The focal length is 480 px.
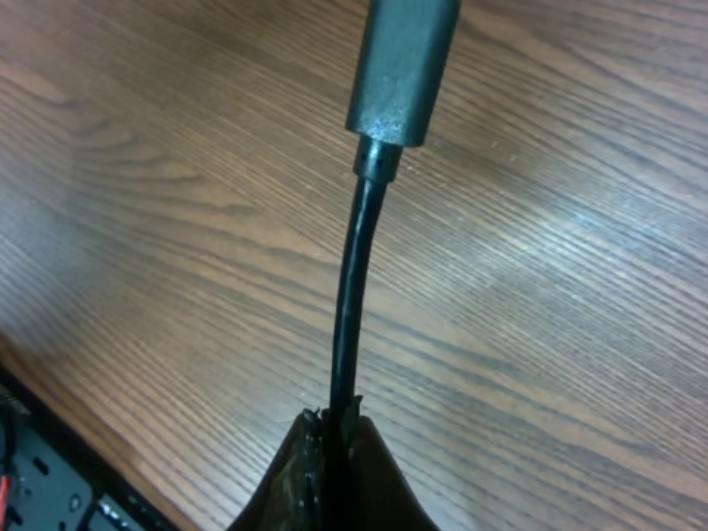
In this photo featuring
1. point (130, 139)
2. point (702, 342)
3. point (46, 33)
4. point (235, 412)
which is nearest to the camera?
point (702, 342)

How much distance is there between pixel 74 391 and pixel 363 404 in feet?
0.707

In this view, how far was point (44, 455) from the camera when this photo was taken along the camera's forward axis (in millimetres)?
314

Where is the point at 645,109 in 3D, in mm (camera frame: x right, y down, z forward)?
(148, -79, 243)

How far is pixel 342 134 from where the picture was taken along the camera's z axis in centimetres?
29.0

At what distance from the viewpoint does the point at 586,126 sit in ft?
0.821

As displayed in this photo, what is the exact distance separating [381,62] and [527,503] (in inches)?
9.79

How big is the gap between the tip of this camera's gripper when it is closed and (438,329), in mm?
178

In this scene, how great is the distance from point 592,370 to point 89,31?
0.409m

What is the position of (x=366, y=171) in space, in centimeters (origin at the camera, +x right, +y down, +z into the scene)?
(0.2, -1.5, 7.7)

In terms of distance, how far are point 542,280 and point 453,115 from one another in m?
0.103

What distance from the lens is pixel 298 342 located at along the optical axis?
29.0 cm

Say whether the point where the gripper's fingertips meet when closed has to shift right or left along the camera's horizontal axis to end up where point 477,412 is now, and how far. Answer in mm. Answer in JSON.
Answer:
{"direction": "right", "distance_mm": 68}

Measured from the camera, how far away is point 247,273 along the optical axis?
0.993 feet

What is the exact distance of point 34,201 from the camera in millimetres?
359

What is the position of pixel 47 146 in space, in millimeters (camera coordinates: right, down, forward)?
(-234, -91, 359)

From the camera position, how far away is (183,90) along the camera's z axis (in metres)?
0.325

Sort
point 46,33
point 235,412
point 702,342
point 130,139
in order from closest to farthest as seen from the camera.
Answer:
point 702,342
point 235,412
point 130,139
point 46,33

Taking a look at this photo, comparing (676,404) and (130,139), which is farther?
(130,139)

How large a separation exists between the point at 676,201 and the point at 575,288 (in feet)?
0.207

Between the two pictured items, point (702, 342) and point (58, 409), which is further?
point (58, 409)

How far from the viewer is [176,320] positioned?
316 millimetres

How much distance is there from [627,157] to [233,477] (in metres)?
0.289

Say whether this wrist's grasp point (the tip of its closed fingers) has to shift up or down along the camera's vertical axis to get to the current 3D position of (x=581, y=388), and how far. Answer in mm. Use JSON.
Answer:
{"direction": "down", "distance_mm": 28}

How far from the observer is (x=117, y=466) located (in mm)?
323

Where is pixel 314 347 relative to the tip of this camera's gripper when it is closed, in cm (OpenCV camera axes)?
(-2.1, 1.4, 19.1)

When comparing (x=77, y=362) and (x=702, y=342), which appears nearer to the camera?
(x=702, y=342)
